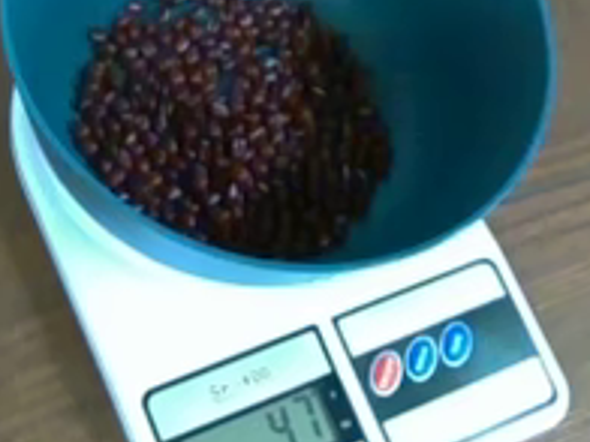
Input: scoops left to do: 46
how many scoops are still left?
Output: there are 46 scoops left.
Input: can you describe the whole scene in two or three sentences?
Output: a white digital scale sits on a brown wood-look surface, with a big blue bowl on top of it. the bowl holds a heap of small, shiny, dark reddish-brown beans. at the front of the scale there's a grey screen and a panel with one red and two blue buttons.
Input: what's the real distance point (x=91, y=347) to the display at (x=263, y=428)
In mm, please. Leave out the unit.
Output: 63
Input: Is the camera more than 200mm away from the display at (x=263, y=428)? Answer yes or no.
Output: Yes
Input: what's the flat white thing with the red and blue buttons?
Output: that's a digital kitchen scale.
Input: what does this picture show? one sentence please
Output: it shows a blue bowl with a pile of small dark red beans in it, sitting on a white digital scale.
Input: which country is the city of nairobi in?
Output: kenya
